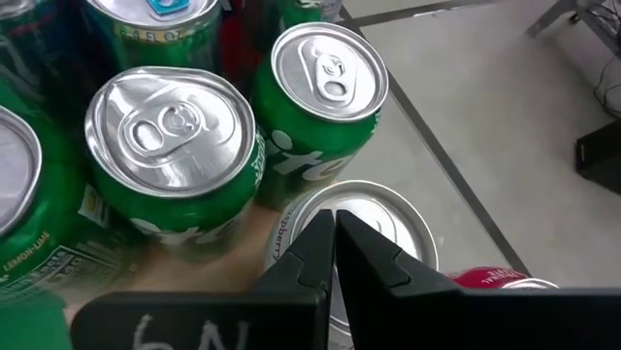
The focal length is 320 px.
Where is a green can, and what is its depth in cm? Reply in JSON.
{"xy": [320, 92], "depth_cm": 12.1}
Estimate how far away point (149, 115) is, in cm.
9.7
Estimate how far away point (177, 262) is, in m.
0.193
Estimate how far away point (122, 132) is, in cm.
9.4
